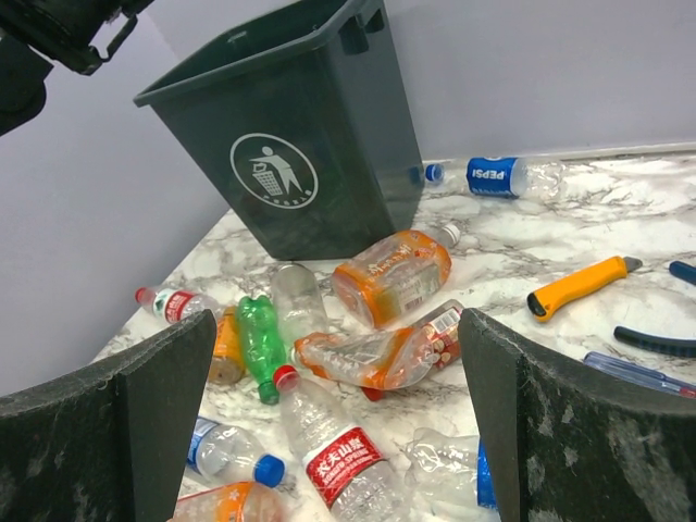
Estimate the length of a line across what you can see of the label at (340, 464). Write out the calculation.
Actual size ≈ 6.7 cm
Edges: (315, 484), (371, 441)
Apparent size = √((371 − 315)² + (484 − 441)²) = 71 px
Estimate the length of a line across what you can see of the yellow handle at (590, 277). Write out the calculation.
Actual size ≈ 12.5 cm
Edges: (532, 310), (623, 260)
Apparent size = √((623 − 532)² + (310 − 260)²) = 104 px
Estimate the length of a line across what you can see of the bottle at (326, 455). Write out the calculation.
Actual size ≈ 6.8 cm
Edges: (305, 470), (363, 431)
Apparent size = √((363 − 305)² + (470 − 431)²) = 70 px
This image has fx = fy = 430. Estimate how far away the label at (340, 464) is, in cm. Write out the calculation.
Distance = focal length × actual size / apparent size = 430 × 6.7 / 71 = 40.6 cm
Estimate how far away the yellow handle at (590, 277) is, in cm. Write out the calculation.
Distance = focal length × actual size / apparent size = 430 × 12.5 / 104 = 51.7 cm
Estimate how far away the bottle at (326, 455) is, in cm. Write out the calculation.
Distance = focal length × actual size / apparent size = 430 × 6.8 / 70 = 41.8 cm
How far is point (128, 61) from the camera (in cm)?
85.0
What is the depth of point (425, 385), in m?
0.491
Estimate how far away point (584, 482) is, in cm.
6.8
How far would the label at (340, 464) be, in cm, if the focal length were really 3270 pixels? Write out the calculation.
Distance = focal length × actual size / apparent size = 3270 × 6.7 / 71 = 308.6 cm
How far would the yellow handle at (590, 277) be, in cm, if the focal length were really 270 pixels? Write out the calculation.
Distance = focal length × actual size / apparent size = 270 × 12.5 / 104 = 32.5 cm
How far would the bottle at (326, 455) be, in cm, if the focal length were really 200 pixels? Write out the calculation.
Distance = focal length × actual size / apparent size = 200 × 6.8 / 70 = 19.4 cm
